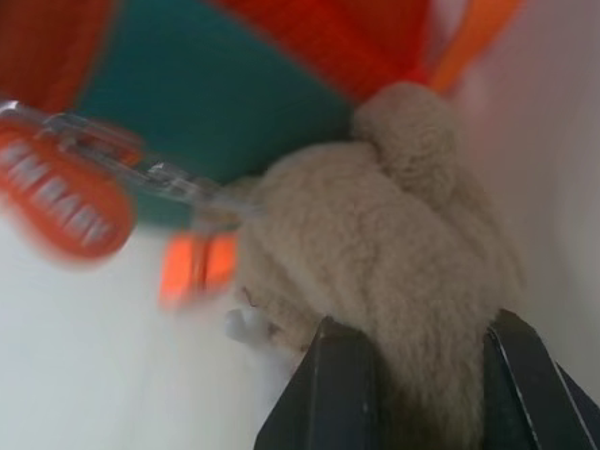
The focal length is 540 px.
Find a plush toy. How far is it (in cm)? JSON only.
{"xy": [388, 270], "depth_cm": 7.9}
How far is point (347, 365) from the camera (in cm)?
6.8
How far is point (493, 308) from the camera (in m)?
0.080
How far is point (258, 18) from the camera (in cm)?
7.6
